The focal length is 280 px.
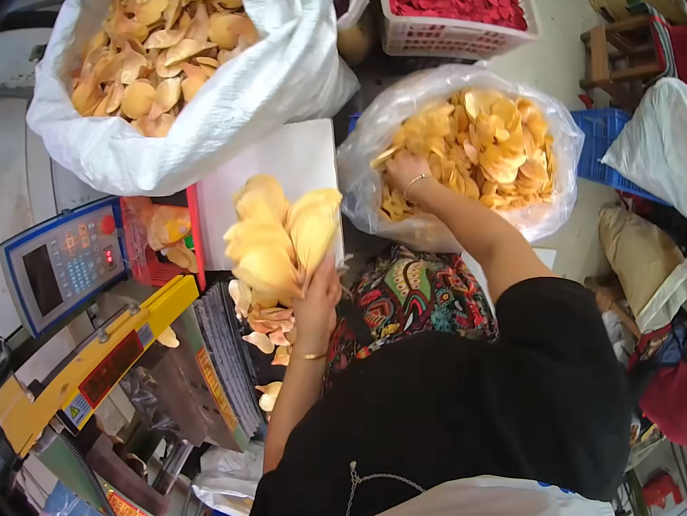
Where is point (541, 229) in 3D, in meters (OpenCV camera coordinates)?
(0.411, -0.061, 0.477)

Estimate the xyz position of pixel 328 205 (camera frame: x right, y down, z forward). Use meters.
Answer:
(-0.019, -0.066, 0.346)

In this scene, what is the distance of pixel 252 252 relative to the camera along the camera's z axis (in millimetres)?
284

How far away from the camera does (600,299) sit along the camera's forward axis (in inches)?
39.20

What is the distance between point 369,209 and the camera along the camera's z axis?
54.8 centimetres

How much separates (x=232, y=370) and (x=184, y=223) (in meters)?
0.36

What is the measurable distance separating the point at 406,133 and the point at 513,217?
0.29m

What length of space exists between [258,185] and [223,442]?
724 mm

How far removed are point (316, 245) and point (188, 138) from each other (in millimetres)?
190

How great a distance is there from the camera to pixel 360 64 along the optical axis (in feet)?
2.85

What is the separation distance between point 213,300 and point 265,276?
0.31 metres

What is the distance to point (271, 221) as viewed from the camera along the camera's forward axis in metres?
0.32

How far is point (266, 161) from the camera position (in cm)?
48.4

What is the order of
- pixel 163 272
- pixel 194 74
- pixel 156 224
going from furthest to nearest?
pixel 163 272
pixel 156 224
pixel 194 74

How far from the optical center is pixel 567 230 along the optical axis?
4.119ft

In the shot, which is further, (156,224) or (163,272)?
(163,272)

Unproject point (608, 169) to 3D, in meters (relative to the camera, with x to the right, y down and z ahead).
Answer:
(1.000, -0.346, 0.660)

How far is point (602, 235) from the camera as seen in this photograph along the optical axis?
1.05m

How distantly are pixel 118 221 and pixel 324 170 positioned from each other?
0.48 metres

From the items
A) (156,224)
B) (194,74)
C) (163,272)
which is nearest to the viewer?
(194,74)

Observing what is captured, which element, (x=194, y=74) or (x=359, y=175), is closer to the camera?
(x=194, y=74)

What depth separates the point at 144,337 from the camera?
22.3cm
